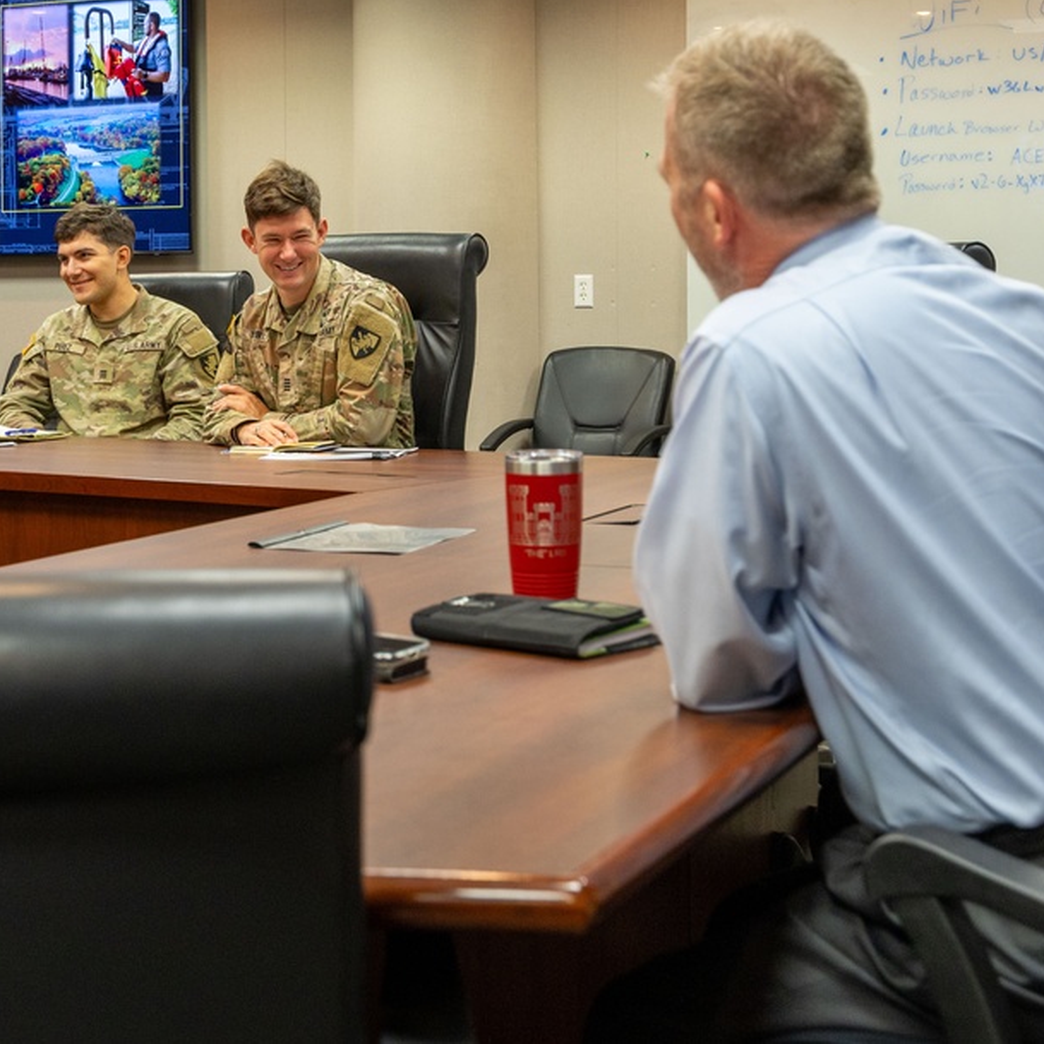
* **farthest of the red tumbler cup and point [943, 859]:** The red tumbler cup
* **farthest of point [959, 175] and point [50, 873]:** Point [959, 175]
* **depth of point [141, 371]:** 15.7 ft
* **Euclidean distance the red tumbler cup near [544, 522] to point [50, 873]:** 3.0 ft
